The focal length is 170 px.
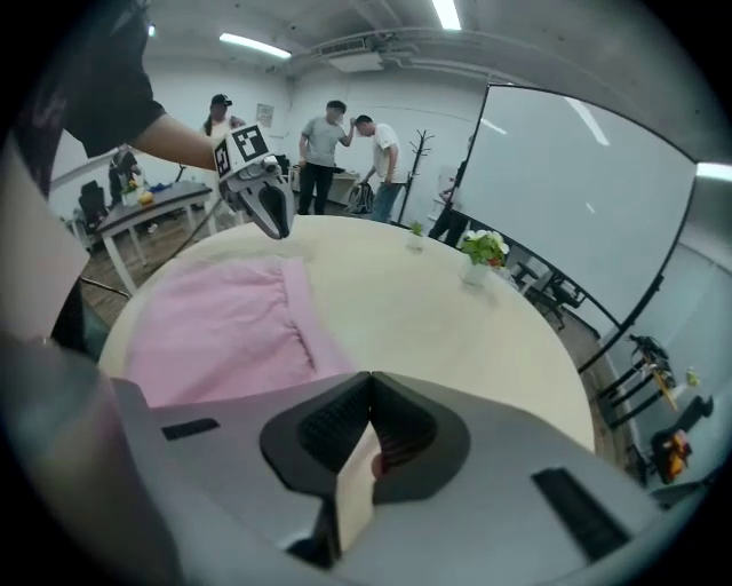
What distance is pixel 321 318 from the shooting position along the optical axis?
273 mm

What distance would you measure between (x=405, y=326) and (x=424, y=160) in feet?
10.143

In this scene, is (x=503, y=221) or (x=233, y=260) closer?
(x=233, y=260)

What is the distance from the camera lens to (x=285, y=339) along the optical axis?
22.2cm

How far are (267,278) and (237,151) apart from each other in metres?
0.236

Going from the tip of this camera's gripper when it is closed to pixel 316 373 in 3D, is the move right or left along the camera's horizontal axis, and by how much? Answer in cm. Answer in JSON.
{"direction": "left", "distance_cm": 6.2}

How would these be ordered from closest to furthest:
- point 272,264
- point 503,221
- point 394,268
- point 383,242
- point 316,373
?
point 316,373 < point 272,264 < point 394,268 < point 383,242 < point 503,221

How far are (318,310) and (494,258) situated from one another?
0.462m

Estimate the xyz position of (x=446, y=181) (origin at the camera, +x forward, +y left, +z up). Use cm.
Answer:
(235.6, -117.6, 171.5)

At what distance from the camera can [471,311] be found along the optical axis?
410 millimetres

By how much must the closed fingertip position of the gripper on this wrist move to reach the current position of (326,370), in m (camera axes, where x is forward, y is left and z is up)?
(0.096, 0.051, -0.049)

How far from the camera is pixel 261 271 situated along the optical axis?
332 millimetres

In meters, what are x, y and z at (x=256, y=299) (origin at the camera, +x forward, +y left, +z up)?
(0.269, 0.202, -0.017)

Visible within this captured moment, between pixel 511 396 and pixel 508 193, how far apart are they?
3.346 feet

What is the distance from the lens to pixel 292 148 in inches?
132.25

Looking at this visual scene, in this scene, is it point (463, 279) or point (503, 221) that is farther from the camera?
point (503, 221)

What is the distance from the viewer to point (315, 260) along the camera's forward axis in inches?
16.64

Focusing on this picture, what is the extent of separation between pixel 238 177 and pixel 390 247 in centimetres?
48.3

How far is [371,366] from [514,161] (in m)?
1.195

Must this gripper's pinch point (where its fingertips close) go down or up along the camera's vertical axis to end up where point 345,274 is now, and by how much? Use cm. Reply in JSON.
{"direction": "up", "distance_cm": 8.9}

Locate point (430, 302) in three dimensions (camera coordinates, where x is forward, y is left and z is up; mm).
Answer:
(398, -138, -32)

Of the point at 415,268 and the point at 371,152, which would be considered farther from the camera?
the point at 371,152

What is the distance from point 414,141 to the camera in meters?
2.292

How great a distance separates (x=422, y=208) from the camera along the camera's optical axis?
272.4cm

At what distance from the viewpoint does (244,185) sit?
0.225 metres

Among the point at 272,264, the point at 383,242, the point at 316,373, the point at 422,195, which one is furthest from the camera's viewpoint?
the point at 422,195

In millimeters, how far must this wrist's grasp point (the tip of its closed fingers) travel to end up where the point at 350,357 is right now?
135
